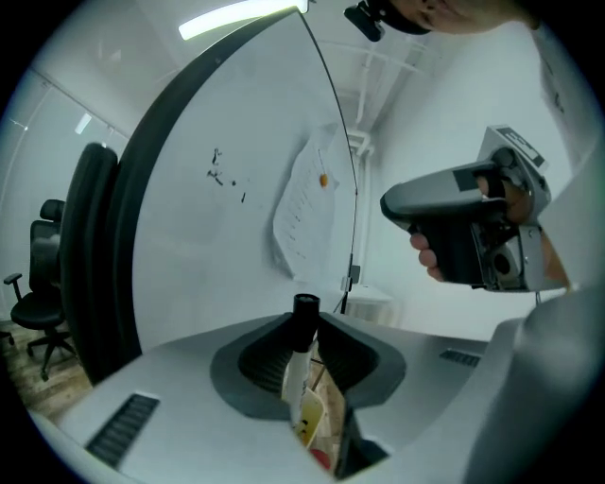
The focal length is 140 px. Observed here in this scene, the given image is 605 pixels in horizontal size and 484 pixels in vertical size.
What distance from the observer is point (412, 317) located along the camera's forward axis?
105.0cm

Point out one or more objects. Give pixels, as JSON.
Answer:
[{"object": "marker", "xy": [296, 374]}]

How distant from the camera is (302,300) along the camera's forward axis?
0.099 metres

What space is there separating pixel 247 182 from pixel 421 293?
151.5cm

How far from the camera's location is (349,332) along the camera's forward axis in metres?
0.069

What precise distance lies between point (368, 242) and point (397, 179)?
93.6 centimetres

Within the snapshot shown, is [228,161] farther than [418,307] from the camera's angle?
No

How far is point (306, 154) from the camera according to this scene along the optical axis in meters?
0.211

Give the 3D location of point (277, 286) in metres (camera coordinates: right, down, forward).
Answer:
(-0.035, 0.060, 0.184)

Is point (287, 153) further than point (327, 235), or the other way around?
point (327, 235)

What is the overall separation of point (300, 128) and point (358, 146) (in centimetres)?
215.9

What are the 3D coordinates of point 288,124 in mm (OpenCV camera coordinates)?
(-21, -167, 167)

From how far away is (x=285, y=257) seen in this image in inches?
6.70

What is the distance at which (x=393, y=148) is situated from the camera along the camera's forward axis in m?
1.602

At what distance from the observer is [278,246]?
162 millimetres

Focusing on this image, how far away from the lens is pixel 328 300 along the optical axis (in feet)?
1.646

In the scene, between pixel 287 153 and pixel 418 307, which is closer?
pixel 287 153

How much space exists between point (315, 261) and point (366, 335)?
9.62 inches
